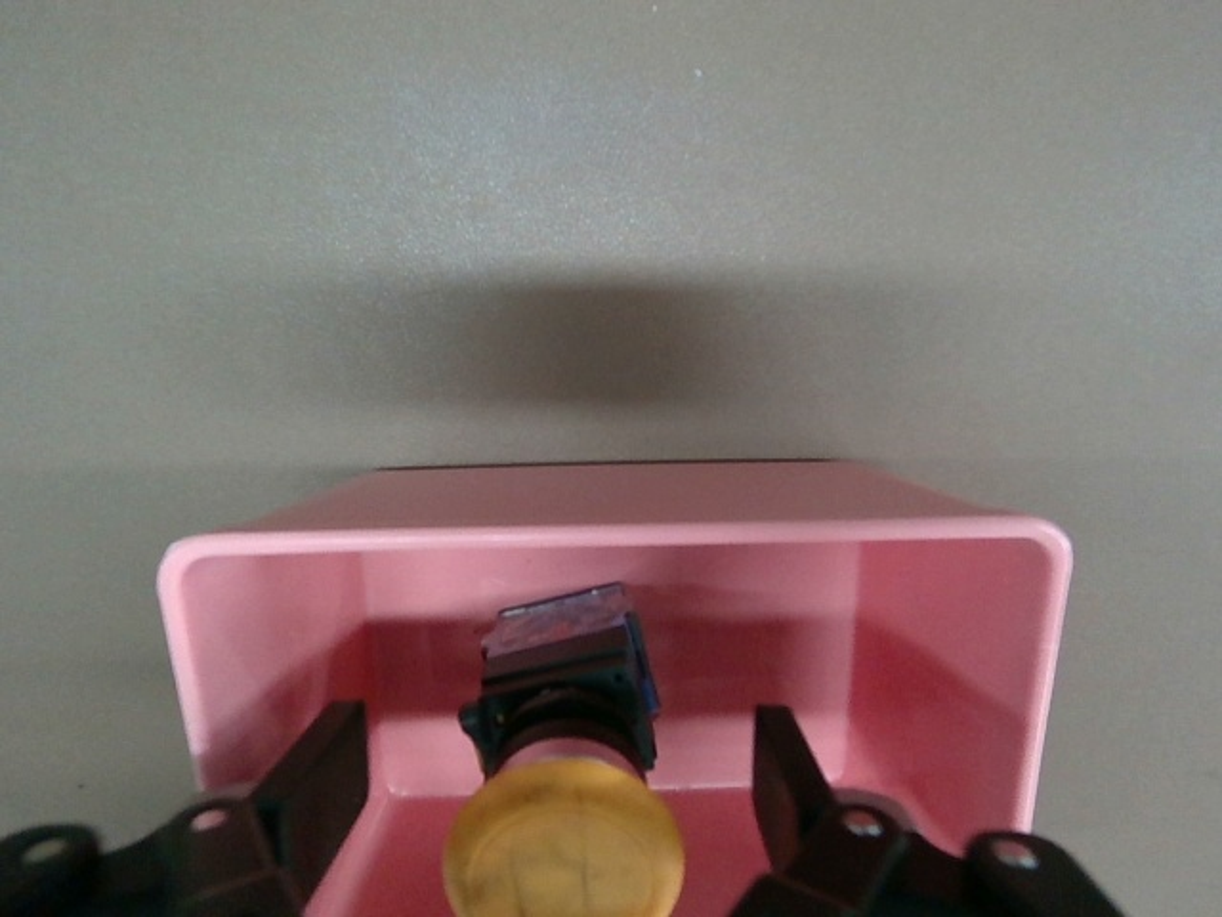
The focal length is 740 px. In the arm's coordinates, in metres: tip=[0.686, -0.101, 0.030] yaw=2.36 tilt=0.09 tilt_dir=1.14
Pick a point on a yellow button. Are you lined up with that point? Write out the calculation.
Yellow button: pixel (562, 835)
Spot straight below the gripper: (567, 730)
Offset right in the picture ≈ 0.000 m
Offset up in the picture ≈ 0.013 m (measured parallel to the ground, though from here the point appears below the landing spot)
Picture right, in the arm's axes = (cos(yaw), sin(yaw)) = (cos(2.36), sin(2.36)) = (-0.710, 0.704)
Picture up, in the arm's axes = (-sin(yaw), cos(yaw)) = (-0.704, -0.710)
Move = offset right * picture right + offset up * picture up = 0.000 * (-0.710, 0.704) + 0.013 * (-0.704, -0.710) = (-0.009, -0.009) m
New position = tip + move = (0.686, -0.101) + (-0.009, -0.009) = (0.677, -0.110) m
Length of the move = sqrt((-0.009)^2 + (-0.009)^2) = 0.013 m
Lined up (within 0.02 m)? 0.013 < 0.02, so yes
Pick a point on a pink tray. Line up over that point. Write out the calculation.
Pink tray: pixel (863, 600)
Spot straight below the gripper: (567, 730)
Offset right in the picture ≈ 0.076 m
Offset up in the picture ≈ 0.017 m
Picture right, in the arm's axes = (cos(yaw), sin(yaw)) = (cos(2.36), sin(2.36)) = (-0.710, 0.704)
Picture up, in the arm's axes = (-sin(yaw), cos(yaw)) = (-0.704, -0.710)
Move = offset right * picture right + offset up * picture up = 0.076 * (-0.710, 0.704) + 0.017 * (-0.704, -0.710) = (-0.066, 0.041) m
New position = tip + move = (0.686, -0.101) + (-0.066, 0.041) = (0.620, -0.060) m
Length of the move = sqrt((-0.066)^2 + 0.041^2) = 0.078 m
Already lined up (within 0.02 m)? 0.078 >= 0.02, so no
